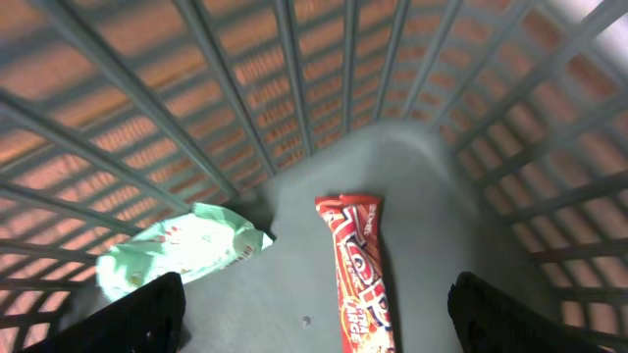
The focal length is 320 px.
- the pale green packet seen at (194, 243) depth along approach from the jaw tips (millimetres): 109
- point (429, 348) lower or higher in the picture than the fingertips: lower
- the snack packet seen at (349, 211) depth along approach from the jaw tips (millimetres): 142
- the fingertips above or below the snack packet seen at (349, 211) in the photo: below
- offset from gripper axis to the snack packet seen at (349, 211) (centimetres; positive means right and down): (+2.6, +6.2)
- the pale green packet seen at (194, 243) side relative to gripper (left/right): left
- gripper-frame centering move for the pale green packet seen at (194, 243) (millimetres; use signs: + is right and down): (-85, +68)
